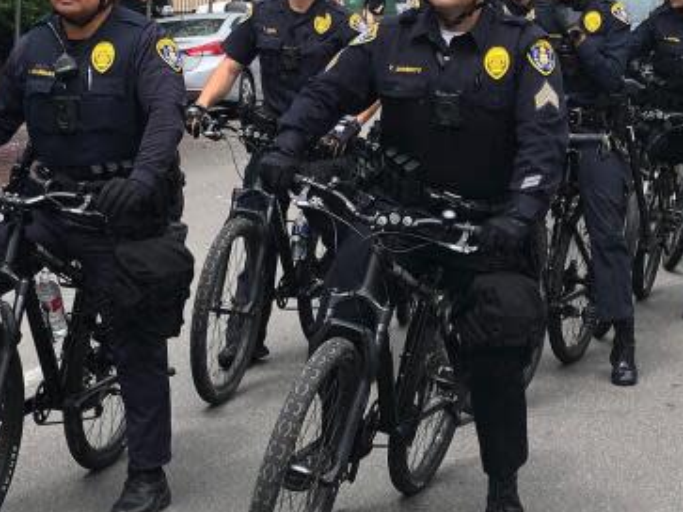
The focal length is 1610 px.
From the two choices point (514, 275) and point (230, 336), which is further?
point (230, 336)

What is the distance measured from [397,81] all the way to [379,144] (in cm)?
27

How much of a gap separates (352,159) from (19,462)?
1.67 meters

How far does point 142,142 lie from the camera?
493 centimetres

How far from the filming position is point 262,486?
425 centimetres

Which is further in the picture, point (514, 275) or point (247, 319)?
point (247, 319)

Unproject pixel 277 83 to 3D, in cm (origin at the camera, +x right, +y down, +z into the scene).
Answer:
(-30, -81, 751)

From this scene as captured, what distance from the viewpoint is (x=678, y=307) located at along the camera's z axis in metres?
9.11

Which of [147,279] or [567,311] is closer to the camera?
[147,279]

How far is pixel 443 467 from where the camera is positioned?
5955 millimetres

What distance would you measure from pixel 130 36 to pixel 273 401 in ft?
7.34

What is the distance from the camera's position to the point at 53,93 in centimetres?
504

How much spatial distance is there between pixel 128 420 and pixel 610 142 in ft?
11.4

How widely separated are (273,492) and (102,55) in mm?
1589

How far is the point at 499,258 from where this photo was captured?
15.1 ft

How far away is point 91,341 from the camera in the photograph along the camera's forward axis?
17.5ft

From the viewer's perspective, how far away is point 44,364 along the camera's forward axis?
5185mm

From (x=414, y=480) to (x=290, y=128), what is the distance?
4.60 ft

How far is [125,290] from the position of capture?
4.88m

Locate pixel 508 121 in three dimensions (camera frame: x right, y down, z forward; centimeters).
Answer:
(50, -40, 483)

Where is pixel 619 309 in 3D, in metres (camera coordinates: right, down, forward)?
(1.26, 0.24, 7.30)
